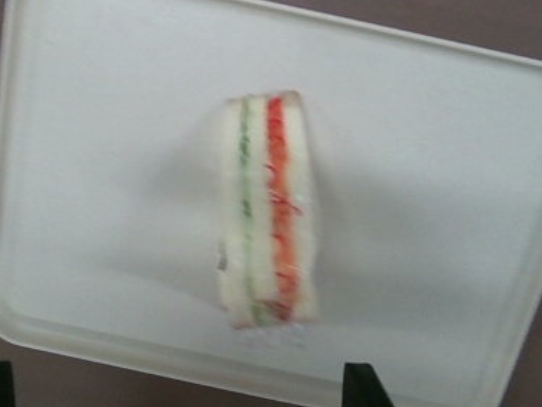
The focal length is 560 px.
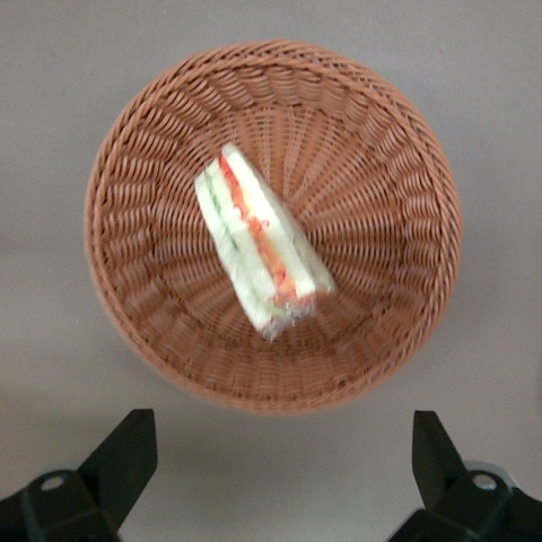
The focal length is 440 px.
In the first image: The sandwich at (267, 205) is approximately 53 millimeters in width.
